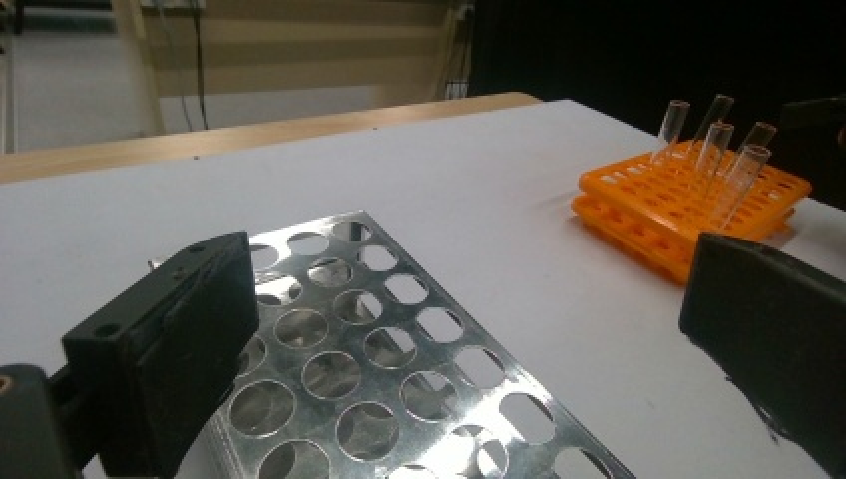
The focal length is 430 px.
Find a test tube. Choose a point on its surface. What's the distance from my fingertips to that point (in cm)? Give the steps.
Where the fingertips would meet: pixel (461, 247), depth ≈ 11.2 cm
Test tube: pixel (739, 180), depth ≈ 28.9 cm
Forward = object depth − fingertip depth = 28.9 − 11.2 = 17.7 cm
Right of the fingertips ≈ 20.3 cm
Down from the fingertips ≈ -4.2 cm
Straight-line distance = √(forward² + right² + down²) = √(17.7² + 20.3² + (-4.2)²) = 27.3 cm
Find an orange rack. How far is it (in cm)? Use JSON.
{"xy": [639, 208], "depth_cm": 34.2}
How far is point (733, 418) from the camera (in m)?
0.247
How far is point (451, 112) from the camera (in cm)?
66.7
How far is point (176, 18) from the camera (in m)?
1.278
